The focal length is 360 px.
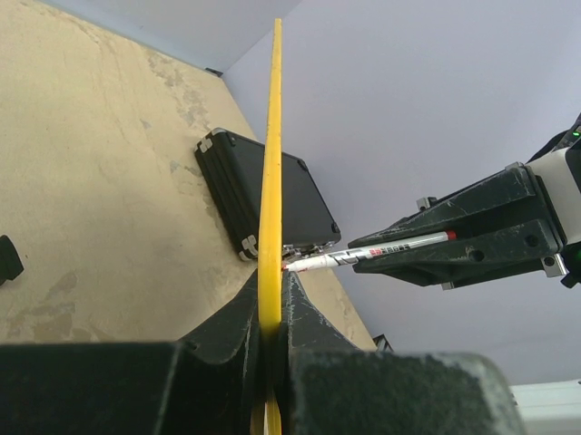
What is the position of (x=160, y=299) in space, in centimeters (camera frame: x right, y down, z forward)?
(-14.1, 8.2, 36.6)

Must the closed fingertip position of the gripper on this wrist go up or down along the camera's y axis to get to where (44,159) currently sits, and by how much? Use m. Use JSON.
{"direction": "up", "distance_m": 0.084}

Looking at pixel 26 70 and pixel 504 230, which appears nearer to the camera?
pixel 504 230

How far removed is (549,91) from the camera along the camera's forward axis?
62.7 cm

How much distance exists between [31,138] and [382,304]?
68.6 centimetres

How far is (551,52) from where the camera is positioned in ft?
2.038

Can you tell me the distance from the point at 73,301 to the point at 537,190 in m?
0.361

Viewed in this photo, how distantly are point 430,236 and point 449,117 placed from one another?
0.529m

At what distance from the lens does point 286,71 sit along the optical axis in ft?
2.671

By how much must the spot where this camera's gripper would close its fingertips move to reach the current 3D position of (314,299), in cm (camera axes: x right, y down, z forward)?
(1.4, 0.0, -4.1)

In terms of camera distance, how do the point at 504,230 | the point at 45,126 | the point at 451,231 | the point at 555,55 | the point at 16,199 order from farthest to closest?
1. the point at 555,55
2. the point at 45,126
3. the point at 16,199
4. the point at 451,231
5. the point at 504,230

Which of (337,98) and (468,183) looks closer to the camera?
(468,183)

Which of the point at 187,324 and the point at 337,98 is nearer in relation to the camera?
the point at 187,324

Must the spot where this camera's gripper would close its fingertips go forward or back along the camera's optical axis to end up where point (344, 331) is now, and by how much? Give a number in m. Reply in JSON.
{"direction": "back", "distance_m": 0.064}

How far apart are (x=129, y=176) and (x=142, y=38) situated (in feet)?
1.201

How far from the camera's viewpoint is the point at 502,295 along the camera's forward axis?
69.3 centimetres

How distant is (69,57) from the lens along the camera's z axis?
0.443 meters

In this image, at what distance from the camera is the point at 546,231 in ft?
0.712

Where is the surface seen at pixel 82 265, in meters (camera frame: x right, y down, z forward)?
(-0.193, 0.040, 0.315)

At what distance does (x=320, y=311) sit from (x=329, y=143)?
723 mm

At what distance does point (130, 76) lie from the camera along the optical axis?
1.738ft

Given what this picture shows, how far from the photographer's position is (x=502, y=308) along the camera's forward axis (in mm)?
695

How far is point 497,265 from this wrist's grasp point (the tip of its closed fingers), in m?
0.172

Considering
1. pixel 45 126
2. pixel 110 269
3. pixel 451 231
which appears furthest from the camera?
pixel 45 126

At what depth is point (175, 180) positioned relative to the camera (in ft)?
1.602

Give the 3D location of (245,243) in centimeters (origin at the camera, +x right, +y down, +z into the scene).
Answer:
(-7.2, 3.3, 50.3)

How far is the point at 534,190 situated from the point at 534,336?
59.6 cm
